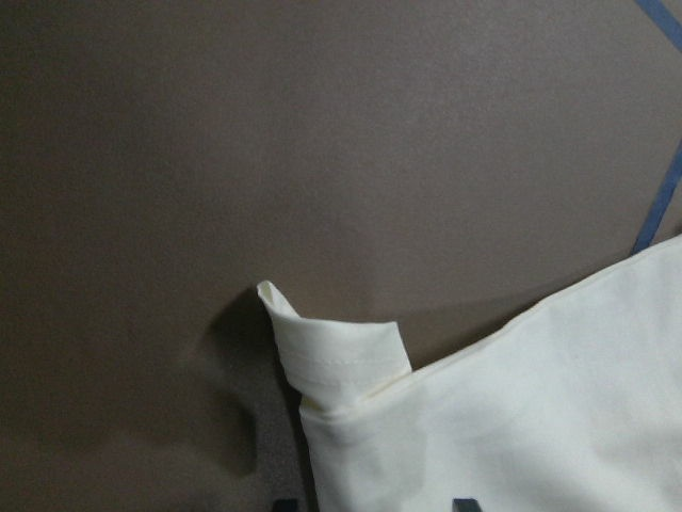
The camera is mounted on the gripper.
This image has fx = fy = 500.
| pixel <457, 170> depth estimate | 19 centimeters |
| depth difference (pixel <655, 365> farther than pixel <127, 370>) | 8 centimeters |
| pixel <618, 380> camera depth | 23 centimeters |
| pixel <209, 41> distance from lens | 16 centimeters |
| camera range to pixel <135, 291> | 15 centimeters |
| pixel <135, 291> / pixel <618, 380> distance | 21 centimeters |
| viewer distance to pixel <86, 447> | 15 centimeters |
